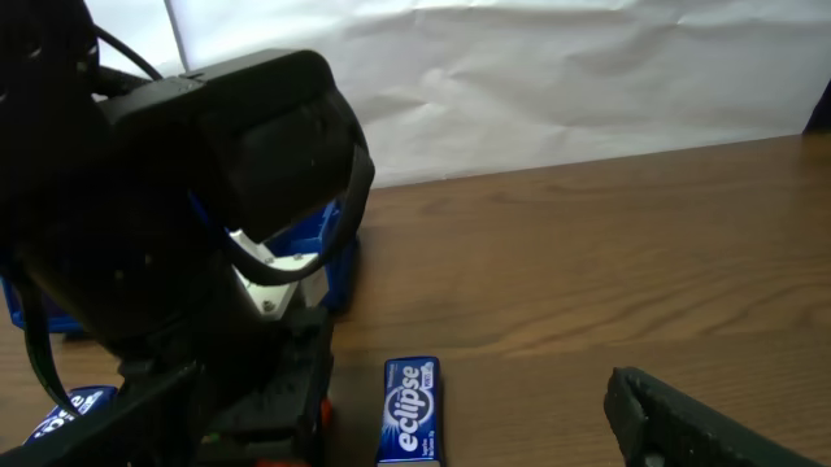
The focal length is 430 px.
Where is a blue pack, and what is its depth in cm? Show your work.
Position in the image: (410, 428)
Opposite edges: (383, 411), (440, 411)
Span in pixels = 440 − 383 = 57 px
Actual span ≈ 3.5 cm
Depth = focal length × actual span / span in pixels = 430 × 3.5 / 57 = 26.4 cm
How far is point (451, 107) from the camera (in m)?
0.554
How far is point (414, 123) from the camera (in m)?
0.566
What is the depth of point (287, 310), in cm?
23.4
